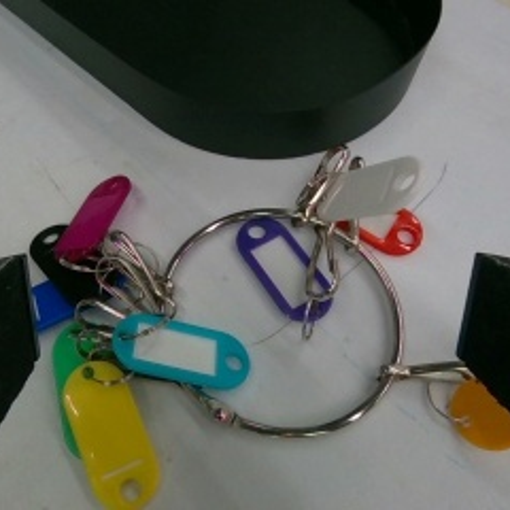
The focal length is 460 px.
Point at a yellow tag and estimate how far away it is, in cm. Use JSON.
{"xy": [103, 411], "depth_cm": 14.9}
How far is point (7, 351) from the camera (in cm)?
8.0
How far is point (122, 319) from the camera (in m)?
0.157
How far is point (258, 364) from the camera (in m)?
0.164
